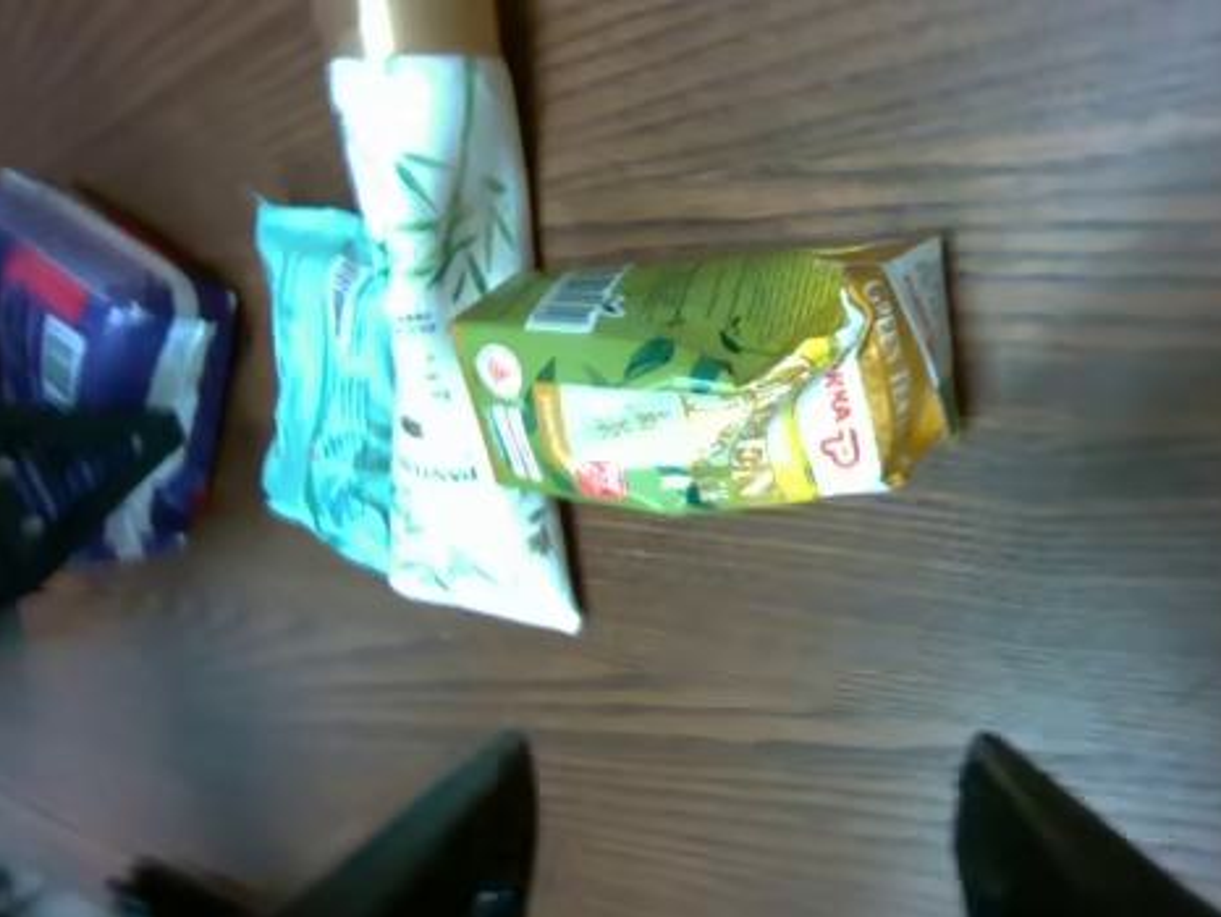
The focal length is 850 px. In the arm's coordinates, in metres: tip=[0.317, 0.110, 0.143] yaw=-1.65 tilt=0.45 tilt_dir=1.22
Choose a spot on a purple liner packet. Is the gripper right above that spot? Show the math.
Purple liner packet: pixel (82, 326)
Where the gripper would land: (985, 442)
Gap right in the image ≈ -0.303 m
Gap up in the image ≈ 0.019 m
Image right, in the arm's axes = (cos(yaw), sin(yaw)) = (cos(-1.65), sin(-1.65)) = (-0.079, -0.997)
Image up, in the arm's axes = (-sin(yaw), cos(yaw)) = (0.997, -0.079)
Move = gap right × image right + gap up × image up = -0.303 × (-0.079, -0.997) + 0.019 × (0.997, -0.079) = (0.043, 0.301) m
Goal = tip + move = (0.317, 0.110) + (0.043, 0.301) = (0.360, 0.411) m
Length of the move = √(0.043² + 0.301²) = 0.304 m
Lined up (within 0.02 m)? 0.304 ≥ 0.02, so no
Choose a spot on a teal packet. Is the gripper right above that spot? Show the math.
Teal packet: pixel (326, 475)
Where the gripper would land: (985, 442)
Gap right in the image ≈ -0.224 m
Gap up in the image ≈ -0.034 m
Image right, in the arm's axes = (cos(yaw), sin(yaw)) = (cos(-1.65), sin(-1.65)) = (-0.079, -0.997)
Image up, in the arm's axes = (-sin(yaw), cos(yaw)) = (0.997, -0.079)
Move = gap right × image right + gap up × image up = -0.224 × (-0.079, -0.997) + (-0.034) × (0.997, -0.079) = (-0.016, 0.226) m
Goal = tip + move = (0.317, 0.110) + (-0.016, 0.226) = (0.301, 0.336) m
Length of the move = √((-0.016)² + 0.226²) = 0.227 m
Lined up (within 0.02 m)? 0.227 ≥ 0.02, so no
